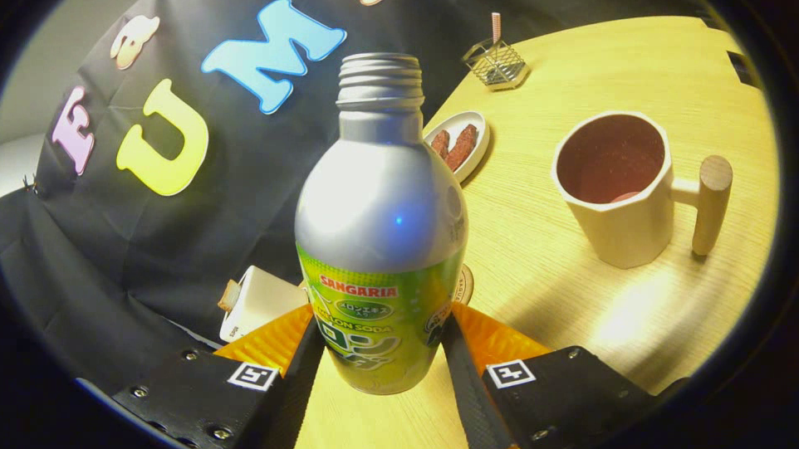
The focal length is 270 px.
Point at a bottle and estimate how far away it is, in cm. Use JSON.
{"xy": [380, 217], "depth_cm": 7.5}
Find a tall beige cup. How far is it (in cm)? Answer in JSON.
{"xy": [613, 174], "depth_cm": 16.2}
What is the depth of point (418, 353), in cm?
10.6
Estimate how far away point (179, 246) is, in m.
0.583
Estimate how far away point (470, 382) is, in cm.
6.7
